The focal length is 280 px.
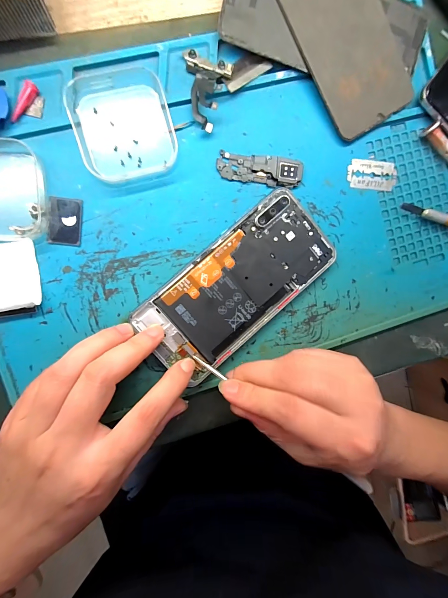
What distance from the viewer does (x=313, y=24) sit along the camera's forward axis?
0.20m

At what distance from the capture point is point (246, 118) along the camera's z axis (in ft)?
0.68

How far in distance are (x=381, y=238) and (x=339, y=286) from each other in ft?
0.17

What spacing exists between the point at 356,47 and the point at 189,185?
0.16 m

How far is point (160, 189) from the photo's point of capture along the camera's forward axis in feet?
0.66

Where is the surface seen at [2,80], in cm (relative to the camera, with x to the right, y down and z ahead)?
(-14.3, -14.1, 17.8)

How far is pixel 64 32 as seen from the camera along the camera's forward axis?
0.624 ft

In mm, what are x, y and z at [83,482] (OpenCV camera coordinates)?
(-75, 98, 147)

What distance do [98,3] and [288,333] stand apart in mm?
273

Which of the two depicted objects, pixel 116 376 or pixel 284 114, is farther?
pixel 284 114

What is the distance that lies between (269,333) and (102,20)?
25.5cm

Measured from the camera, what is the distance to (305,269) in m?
0.21

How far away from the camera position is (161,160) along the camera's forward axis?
200 mm

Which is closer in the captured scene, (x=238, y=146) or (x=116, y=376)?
(x=116, y=376)

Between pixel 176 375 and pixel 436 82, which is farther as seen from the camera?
pixel 436 82

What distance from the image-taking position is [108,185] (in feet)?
0.64

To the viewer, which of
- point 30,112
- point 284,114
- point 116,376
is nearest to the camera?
point 116,376

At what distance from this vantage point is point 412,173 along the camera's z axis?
0.742 ft

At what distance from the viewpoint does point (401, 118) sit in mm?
218

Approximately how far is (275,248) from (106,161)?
5.31 inches

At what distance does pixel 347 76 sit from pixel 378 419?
0.24 metres

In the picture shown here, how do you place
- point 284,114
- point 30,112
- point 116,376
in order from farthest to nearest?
point 284,114
point 30,112
point 116,376

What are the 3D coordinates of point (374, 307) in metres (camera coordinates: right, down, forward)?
(0.124, 0.007, 0.227)
